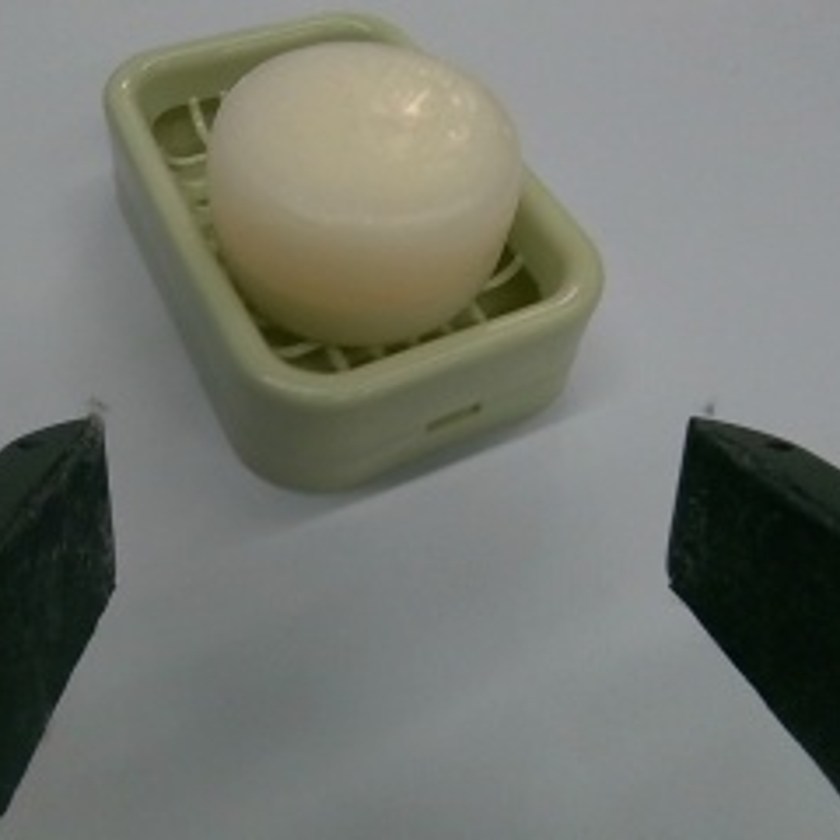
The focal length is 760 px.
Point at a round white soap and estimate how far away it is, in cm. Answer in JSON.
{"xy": [365, 162], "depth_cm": 14.5}
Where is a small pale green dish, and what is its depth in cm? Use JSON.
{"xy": [334, 411], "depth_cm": 14.4}
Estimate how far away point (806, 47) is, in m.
0.269
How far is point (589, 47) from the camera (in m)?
0.264
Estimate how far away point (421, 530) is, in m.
0.161
